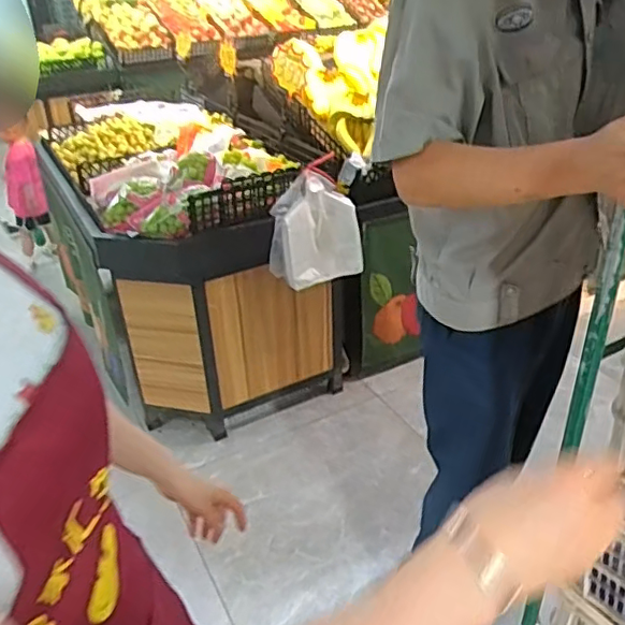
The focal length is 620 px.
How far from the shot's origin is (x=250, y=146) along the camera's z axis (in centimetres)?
230.6

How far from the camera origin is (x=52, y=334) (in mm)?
493

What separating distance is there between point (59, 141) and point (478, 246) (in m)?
2.133

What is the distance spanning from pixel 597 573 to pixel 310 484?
1053mm

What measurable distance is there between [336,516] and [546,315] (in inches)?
39.64

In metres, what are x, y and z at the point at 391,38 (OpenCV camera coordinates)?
(0.107, -0.371, 0.833)

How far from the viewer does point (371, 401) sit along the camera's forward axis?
2.345 metres

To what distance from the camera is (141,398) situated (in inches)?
88.08

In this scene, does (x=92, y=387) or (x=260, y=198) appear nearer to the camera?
(x=92, y=387)

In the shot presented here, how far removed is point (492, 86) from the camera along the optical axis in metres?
0.840

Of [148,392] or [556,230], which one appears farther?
[148,392]

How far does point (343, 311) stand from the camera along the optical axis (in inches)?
87.50

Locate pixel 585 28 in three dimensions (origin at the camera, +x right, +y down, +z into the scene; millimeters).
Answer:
(396, -411, 892)

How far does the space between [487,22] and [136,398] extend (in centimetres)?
180.9

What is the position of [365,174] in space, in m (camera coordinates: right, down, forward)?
(0.167, -0.435, 1.941)

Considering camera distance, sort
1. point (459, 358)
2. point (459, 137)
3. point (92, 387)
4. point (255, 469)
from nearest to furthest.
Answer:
point (92, 387) → point (459, 137) → point (459, 358) → point (255, 469)

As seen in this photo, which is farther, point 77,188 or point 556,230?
point 77,188

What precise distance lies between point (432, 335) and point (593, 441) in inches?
16.64

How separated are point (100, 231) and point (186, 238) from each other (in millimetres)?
284

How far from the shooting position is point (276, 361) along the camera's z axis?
7.059 feet

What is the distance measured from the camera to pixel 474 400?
111.0cm

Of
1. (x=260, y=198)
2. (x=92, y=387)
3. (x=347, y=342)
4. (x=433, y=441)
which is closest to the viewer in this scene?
(x=92, y=387)

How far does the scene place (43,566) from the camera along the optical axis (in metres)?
0.443
